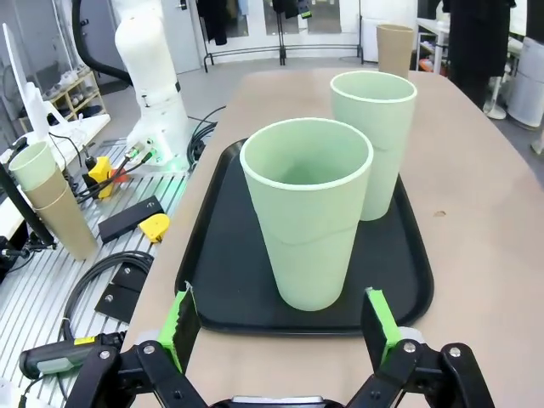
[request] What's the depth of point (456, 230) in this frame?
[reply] From where the picture was taken, point (456, 230) is about 333 mm away.
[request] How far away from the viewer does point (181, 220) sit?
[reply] From the viewpoint of this photo, point (181, 220) is 393 mm away.
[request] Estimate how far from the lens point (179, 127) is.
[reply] The depth at point (179, 127) is 724 mm.
